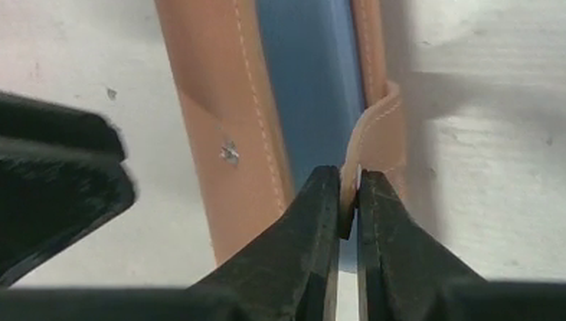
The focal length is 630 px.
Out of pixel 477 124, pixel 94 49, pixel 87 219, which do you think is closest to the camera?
pixel 87 219

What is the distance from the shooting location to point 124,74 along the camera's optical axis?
244 millimetres

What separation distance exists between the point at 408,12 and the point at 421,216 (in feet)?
0.21

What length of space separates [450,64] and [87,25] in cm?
14.5

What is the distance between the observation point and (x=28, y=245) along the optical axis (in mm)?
147

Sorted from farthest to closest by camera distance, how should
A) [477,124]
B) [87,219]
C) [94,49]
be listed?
[94,49] → [477,124] → [87,219]

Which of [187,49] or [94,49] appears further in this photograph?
[94,49]

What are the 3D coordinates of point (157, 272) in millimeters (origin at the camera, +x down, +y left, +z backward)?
(47, 52, -280)

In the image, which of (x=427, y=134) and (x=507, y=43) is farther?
(x=427, y=134)

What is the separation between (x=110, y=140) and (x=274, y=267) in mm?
90

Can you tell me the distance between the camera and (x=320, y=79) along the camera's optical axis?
7.08 inches

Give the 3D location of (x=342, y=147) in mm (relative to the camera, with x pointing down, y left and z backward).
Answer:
(-4, -18, -184)

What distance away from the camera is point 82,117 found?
16.3 cm

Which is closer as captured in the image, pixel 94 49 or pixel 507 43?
pixel 507 43

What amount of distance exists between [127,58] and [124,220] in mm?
75

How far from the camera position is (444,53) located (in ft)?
0.56

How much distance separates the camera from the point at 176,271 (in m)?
0.27

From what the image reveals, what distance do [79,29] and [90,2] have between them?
1.4cm

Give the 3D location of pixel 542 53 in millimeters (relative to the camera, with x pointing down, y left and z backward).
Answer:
(-28, -68, -155)

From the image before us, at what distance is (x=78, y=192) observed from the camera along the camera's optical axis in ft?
0.49

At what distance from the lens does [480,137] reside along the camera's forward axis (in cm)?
17.4

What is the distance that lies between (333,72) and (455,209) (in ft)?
0.18

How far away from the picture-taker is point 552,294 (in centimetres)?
3.3
